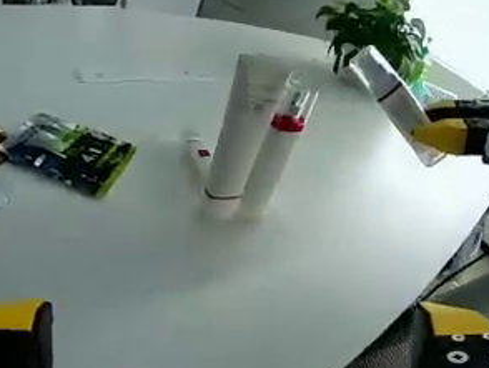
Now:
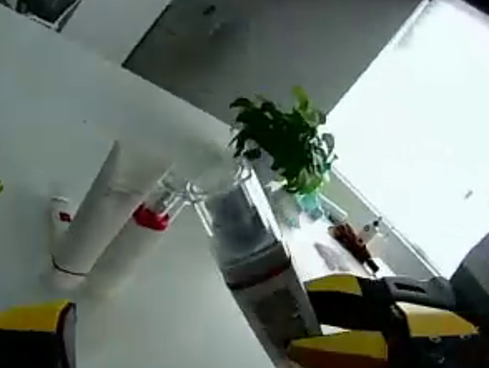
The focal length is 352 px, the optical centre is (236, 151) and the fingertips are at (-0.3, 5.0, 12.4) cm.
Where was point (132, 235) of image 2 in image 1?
[274, 145]
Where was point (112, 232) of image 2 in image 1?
[255, 148]
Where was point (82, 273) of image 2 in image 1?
[237, 196]
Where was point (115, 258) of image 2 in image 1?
[264, 172]
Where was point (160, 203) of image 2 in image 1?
[293, 107]
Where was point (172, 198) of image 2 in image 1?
[302, 98]
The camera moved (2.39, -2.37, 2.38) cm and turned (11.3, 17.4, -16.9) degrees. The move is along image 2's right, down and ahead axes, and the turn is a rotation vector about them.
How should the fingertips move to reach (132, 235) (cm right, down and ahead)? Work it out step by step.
Same point in image 1: (274, 145)
Lens distortion: too large to triangulate
Estimated depth ≈ 32.1 cm
Right of the camera ≈ -10.0 cm
Down from the camera ≈ 8.1 cm
From the fingertips = (right, down, depth) - fingertips = (-10.0, 8.1, 32.1) - (-0.3, 5.0, 12.4) = (-9.7, 3.1, 19.7) cm
Between the fingers? no
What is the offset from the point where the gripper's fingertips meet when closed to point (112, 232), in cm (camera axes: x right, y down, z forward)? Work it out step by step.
Same point in image 1: (255, 148)
Lens distortion: too large to triangulate
Estimated depth ≈ 30.7 cm
Right of the camera ≈ -11.5 cm
Down from the camera ≈ 7.5 cm
From the fingertips = (right, down, depth) - fingertips = (-11.5, 7.5, 30.7) - (-0.3, 5.0, 12.4) = (-11.2, 2.5, 18.3) cm
Between the fingers? no
